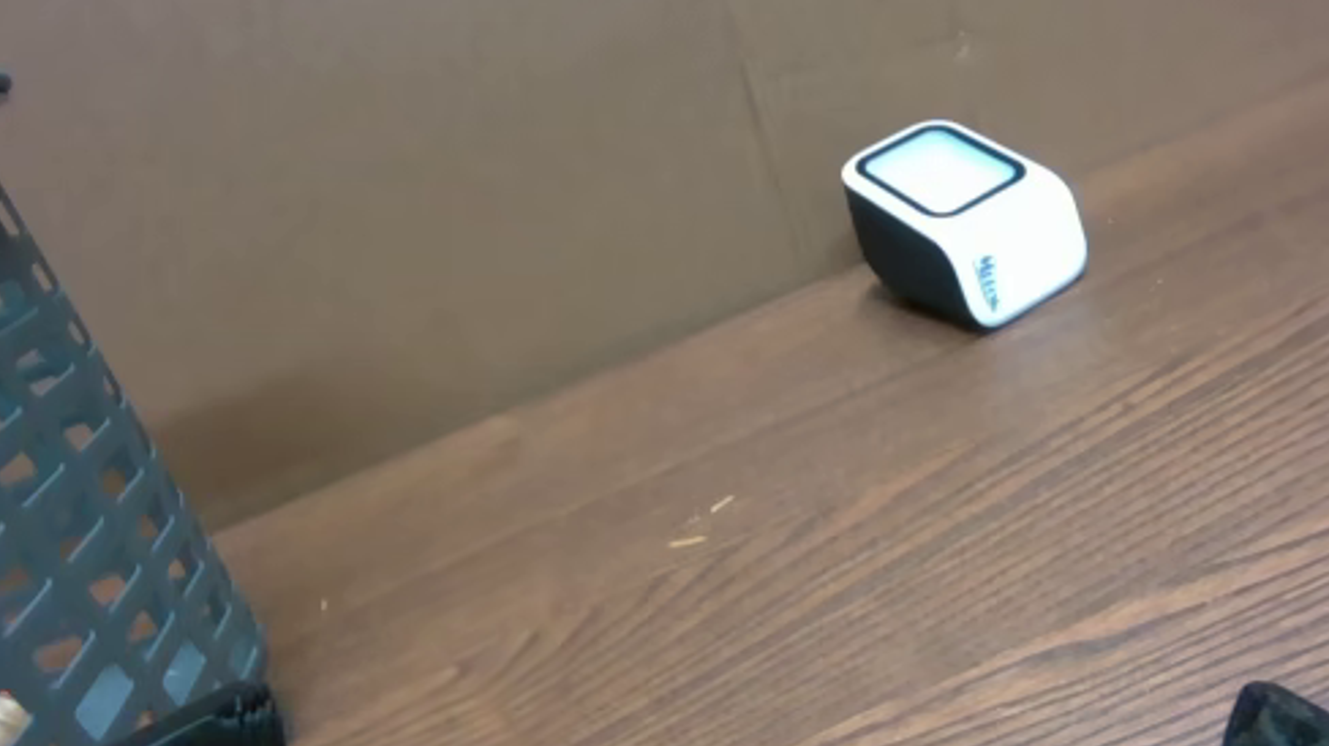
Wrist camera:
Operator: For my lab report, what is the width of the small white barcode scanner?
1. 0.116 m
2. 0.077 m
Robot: 1
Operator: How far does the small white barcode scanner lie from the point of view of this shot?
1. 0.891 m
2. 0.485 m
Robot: 2
